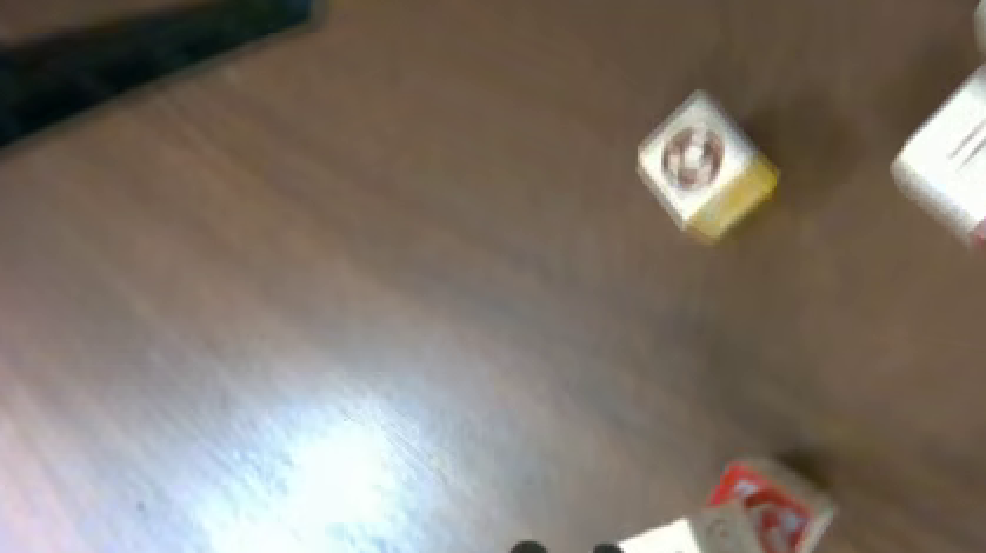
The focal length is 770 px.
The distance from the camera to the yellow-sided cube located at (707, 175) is 24.8 centimetres.
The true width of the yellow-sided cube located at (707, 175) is 4.2 centimetres.
